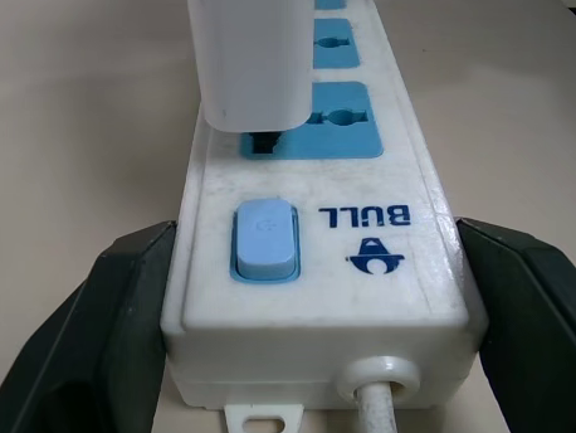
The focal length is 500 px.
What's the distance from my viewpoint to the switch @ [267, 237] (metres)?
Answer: 0.091 metres
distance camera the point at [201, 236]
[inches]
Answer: 3.7 inches
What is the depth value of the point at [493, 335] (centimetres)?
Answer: 8.4 centimetres
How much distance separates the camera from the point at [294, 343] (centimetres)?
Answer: 8.7 centimetres
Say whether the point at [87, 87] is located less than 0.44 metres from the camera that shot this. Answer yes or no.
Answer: yes
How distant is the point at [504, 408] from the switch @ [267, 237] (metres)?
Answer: 0.048 metres
